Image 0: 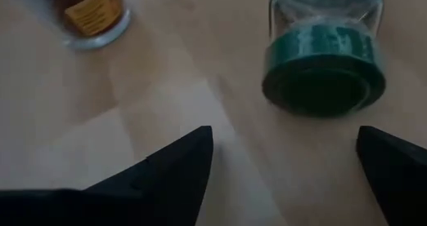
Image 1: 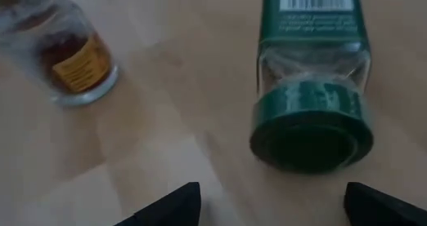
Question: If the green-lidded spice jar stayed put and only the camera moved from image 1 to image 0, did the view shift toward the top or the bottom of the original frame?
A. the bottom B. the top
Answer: A

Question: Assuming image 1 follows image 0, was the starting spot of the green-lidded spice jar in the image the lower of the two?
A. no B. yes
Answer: A

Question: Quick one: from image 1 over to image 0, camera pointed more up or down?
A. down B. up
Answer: A

